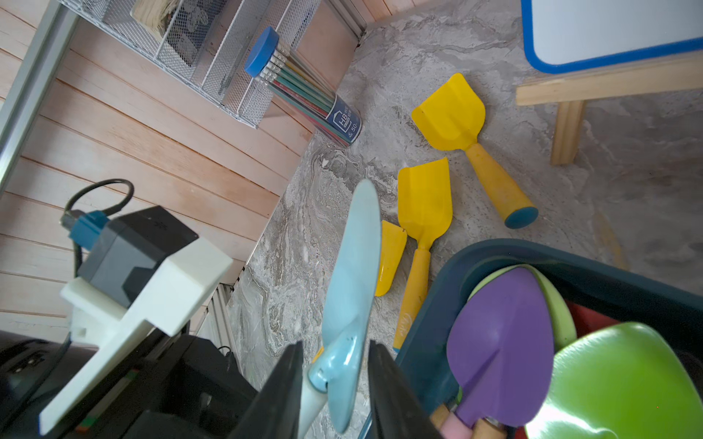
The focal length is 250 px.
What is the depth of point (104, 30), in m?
0.375
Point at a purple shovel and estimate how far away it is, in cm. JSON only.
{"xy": [501, 339], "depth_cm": 18.6}
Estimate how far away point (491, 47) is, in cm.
31.6
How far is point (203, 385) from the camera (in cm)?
11.7
